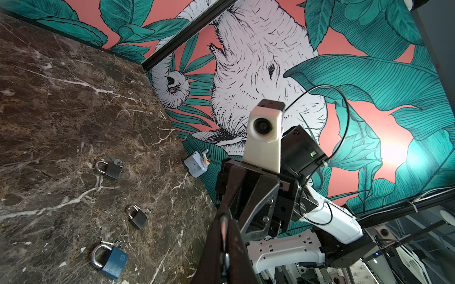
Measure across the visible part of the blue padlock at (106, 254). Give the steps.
True size ≈ 6.1 cm
Endpoints: (94, 248), (125, 264)
Apparent size = √((125 - 94)² + (264 - 248)²) = 35 px
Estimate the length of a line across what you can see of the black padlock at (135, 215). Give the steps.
True size ≈ 5.3 cm
Endpoints: (128, 207), (144, 225)
Apparent size = √((144 - 128)² + (225 - 207)²) = 24 px
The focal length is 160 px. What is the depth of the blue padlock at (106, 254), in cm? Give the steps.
Distance from the camera = focal length × true size / apparent size = 160 × 6.1 / 35 = 27.9 cm
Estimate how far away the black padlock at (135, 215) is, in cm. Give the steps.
Distance from the camera = focal length × true size / apparent size = 160 × 5.3 / 24 = 35.3 cm
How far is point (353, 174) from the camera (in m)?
0.66
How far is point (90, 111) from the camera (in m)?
0.39
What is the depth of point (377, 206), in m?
0.66
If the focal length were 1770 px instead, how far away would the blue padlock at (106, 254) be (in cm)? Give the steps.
Distance from the camera = focal length × true size / apparent size = 1770 × 6.1 / 35 = 308.5 cm
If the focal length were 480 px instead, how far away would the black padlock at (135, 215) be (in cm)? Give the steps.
Distance from the camera = focal length × true size / apparent size = 480 × 5.3 / 24 = 106.0 cm
